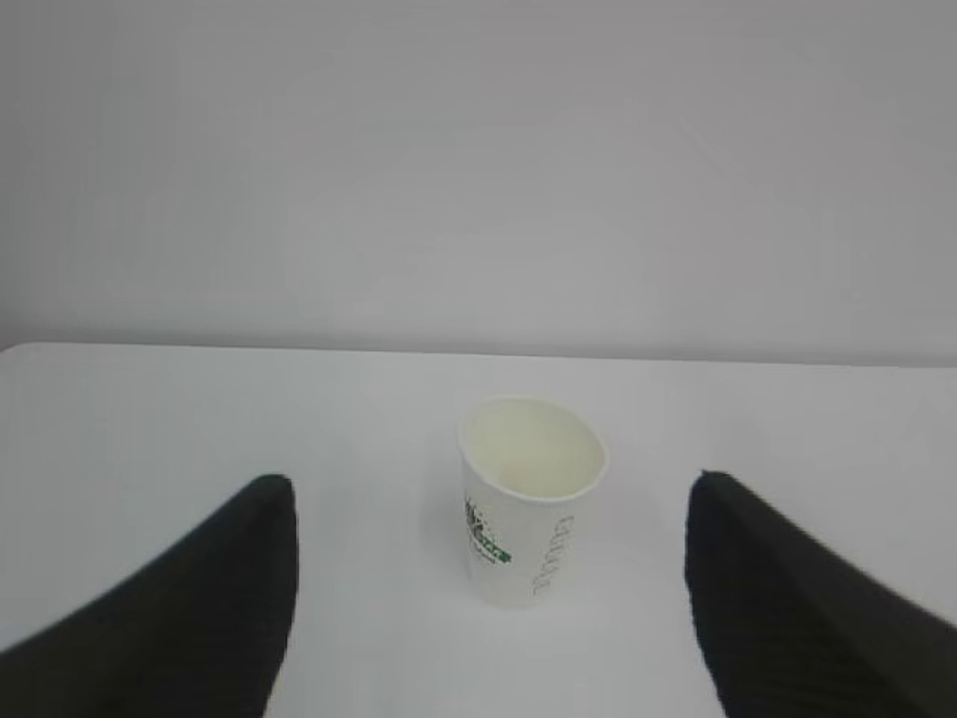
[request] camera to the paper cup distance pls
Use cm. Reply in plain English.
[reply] The z-distance from the camera to the paper cup is 48.2cm.
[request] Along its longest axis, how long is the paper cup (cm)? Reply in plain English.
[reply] At full length, the paper cup measures close to 12.4cm.
